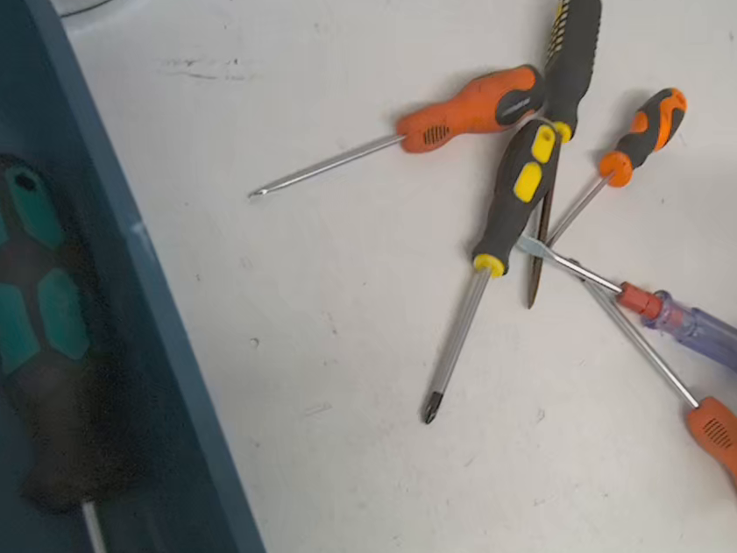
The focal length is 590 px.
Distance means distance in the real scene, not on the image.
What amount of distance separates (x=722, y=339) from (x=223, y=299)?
0.836 feet

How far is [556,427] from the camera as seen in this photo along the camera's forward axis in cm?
25.9

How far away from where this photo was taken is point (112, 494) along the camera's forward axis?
7.41 inches

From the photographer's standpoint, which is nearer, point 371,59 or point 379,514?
point 379,514

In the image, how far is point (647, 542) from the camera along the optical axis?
0.247 m

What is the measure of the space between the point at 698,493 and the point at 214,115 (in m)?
0.281

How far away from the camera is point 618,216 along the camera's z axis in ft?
1.060

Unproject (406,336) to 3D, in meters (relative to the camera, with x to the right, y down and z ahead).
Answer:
(0.019, 0.025, 0.256)

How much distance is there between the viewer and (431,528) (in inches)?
8.87

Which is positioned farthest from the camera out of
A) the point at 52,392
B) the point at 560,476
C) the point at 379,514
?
the point at 560,476

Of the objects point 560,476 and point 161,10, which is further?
point 161,10

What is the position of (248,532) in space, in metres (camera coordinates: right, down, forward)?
(-0.028, 0.059, 0.146)

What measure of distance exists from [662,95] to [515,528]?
26.0cm

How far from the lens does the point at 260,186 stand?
0.871ft

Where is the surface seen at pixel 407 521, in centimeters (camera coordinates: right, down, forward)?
(1.6, 9.0, 22.4)

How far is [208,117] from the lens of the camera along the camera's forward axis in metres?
0.271

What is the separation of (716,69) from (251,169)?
13.97 inches

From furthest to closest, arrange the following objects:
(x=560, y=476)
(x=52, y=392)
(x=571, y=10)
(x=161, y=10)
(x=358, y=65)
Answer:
(x=571, y=10) > (x=358, y=65) > (x=161, y=10) > (x=560, y=476) > (x=52, y=392)

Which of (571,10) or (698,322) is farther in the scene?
(571,10)

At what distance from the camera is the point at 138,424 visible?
188 mm

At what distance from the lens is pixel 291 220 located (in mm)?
263

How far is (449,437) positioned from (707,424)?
144 mm

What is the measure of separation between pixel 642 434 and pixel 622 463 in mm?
21
